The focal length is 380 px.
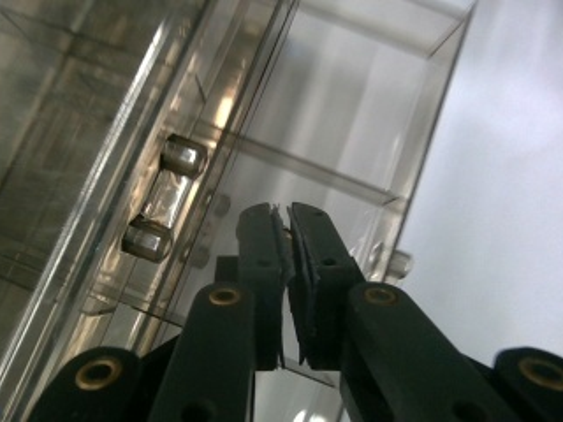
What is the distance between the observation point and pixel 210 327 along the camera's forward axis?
0.204ft

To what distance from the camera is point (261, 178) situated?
0.631ft

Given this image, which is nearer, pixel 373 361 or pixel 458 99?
pixel 373 361

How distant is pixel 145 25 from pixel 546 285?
243mm

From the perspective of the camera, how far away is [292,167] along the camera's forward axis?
0.638 feet

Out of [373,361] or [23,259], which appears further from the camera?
[23,259]

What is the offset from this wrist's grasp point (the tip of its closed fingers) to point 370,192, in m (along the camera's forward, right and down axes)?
(0.082, 0.045, -0.017)

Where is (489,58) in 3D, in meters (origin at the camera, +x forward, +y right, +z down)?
(0.214, 0.111, -0.081)

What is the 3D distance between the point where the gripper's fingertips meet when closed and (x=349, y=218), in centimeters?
8.6

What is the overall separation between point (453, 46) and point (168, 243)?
193 mm

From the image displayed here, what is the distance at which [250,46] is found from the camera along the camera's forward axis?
0.660ft

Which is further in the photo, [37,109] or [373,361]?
[37,109]

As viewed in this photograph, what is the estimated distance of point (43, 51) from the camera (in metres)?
0.193

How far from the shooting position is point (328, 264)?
81 mm

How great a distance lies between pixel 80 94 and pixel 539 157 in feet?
0.786

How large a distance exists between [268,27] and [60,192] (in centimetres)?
13.6

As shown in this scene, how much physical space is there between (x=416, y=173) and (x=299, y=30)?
98 mm

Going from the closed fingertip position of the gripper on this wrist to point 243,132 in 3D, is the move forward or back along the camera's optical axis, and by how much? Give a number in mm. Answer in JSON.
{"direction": "forward", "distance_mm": 81}

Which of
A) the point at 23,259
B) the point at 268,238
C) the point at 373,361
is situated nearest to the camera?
the point at 373,361

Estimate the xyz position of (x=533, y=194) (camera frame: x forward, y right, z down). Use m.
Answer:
(0.203, 0.126, -0.008)

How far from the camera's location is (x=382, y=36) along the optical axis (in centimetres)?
21.1

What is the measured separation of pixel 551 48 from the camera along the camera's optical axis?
0.218m

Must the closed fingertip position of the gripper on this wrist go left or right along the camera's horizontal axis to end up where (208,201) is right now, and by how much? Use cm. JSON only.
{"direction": "left", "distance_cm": 3.5}

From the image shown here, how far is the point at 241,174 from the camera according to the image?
0.628ft

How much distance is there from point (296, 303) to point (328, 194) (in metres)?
0.108

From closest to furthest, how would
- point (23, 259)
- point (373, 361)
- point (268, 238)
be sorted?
point (373, 361) → point (268, 238) → point (23, 259)

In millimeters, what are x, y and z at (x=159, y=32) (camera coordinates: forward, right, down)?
(199, -66, -96)
